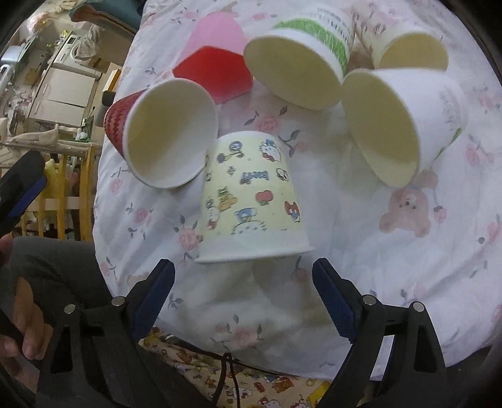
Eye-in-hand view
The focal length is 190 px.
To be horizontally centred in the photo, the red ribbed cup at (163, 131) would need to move right.
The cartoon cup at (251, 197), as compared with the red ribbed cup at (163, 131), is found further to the right in the image.
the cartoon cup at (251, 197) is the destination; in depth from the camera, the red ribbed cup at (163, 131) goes closer
